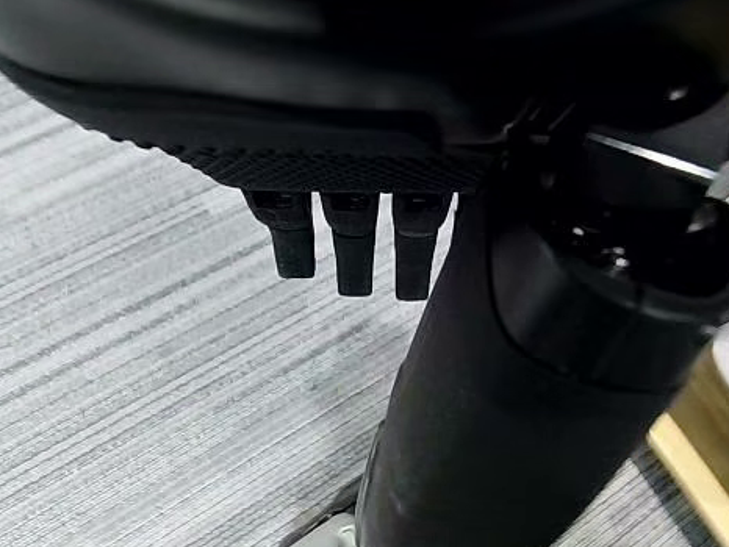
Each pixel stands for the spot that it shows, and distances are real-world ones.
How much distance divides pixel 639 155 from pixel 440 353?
41 millimetres

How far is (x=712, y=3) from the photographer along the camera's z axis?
0.143 feet

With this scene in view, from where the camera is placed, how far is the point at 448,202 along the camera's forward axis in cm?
10.5

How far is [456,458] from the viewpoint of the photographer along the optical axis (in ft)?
0.267

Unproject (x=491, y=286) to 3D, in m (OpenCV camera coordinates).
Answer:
(0.018, 0.002, 0.067)

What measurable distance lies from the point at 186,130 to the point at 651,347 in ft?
0.211

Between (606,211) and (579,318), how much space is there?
0.61 inches

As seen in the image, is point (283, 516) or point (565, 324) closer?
point (565, 324)

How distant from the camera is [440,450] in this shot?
0.083 m

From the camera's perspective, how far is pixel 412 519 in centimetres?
10.0

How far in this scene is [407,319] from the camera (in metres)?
0.519

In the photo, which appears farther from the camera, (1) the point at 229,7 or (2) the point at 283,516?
(2) the point at 283,516

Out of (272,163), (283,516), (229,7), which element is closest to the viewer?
(229,7)

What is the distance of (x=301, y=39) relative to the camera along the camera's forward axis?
0.164 feet

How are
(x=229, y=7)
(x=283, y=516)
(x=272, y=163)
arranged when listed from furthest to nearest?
(x=283, y=516) > (x=272, y=163) > (x=229, y=7)

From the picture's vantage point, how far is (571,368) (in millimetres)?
61

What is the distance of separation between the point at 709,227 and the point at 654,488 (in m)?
0.539

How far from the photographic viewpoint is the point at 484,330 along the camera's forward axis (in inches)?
2.69

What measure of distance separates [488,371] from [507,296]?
0.012 meters

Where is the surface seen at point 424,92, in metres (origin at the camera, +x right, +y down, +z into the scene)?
(0.007, -0.021, 0.054)

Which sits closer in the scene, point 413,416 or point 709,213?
point 709,213

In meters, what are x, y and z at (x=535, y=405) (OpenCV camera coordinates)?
(0.024, 0.019, 0.066)

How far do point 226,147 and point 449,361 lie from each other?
46 millimetres
